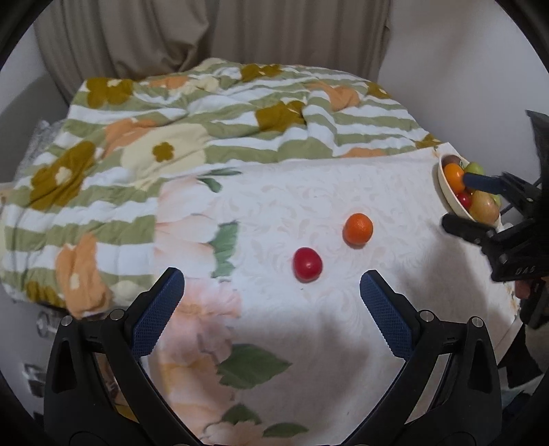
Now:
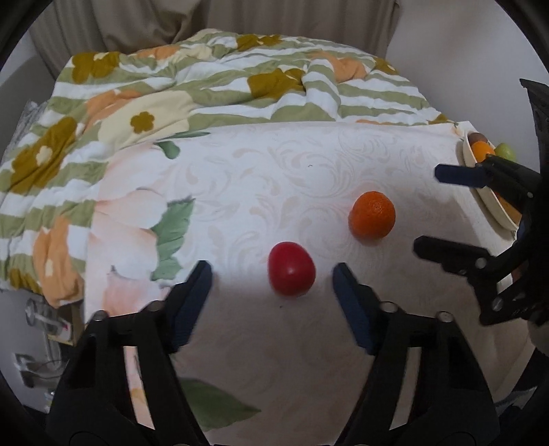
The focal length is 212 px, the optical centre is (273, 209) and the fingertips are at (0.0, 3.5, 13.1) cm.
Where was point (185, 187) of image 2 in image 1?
[230, 213]
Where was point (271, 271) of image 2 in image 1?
[295, 266]
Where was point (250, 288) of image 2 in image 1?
[281, 277]
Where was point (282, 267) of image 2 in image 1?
[302, 263]
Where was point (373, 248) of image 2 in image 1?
[359, 251]
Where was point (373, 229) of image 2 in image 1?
[359, 238]
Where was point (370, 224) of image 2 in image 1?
[356, 235]
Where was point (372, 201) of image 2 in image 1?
[357, 219]
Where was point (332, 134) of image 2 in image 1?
[330, 171]
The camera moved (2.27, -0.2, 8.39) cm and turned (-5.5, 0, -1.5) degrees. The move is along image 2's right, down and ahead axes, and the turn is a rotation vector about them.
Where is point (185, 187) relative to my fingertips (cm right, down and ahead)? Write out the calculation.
Same point in image 1: (230, 213)
Lens distortion: too large to triangulate
Estimated depth: about 16.7 cm
Right of the camera: about -7.4 cm
Down from the camera: about -1.9 cm
Offset = (right, down, depth) - fingertips = (-7.4, -1.9, 16.7) - (0.0, 3.5, 13.1) = (-7.4, -5.4, 3.6) cm
Would the fingertips close on that exact spot? no
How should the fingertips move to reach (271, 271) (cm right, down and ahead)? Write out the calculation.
Same point in image 1: (295, 266)
Lens distortion: small
Without the rotation = (295, 266) rotated by (5.5, 0, 1.5) degrees = (293, 245)
Parallax in y = 245 - 271 = -26 px
Pixels from centre = 245 - 209 = 36 px
Depth = (focal length * move down - pixels from centre * move ahead) / parallax = (212 * (-0.2) - 36 * 8.39) / (-26) = (-42.4 - 302.04) / (-26) = -344.44 / (-26) = 13.2 cm
Right of the camera = (x - centre x) * depth / focal length = (271 - 273) * 13.2 / 212 = -0.1 cm
Down from the camera = (y - centre y) * depth / focal length = (271 - 209) * 13.2 / 212 = 3.9 cm
Offset = (right, down, depth) - fingertips = (-0.1, 3.9, 13.2) - (0.0, 3.5, 13.1) = (-0.1, 0.4, 0.1) cm
Would the fingertips close on that exact spot? yes
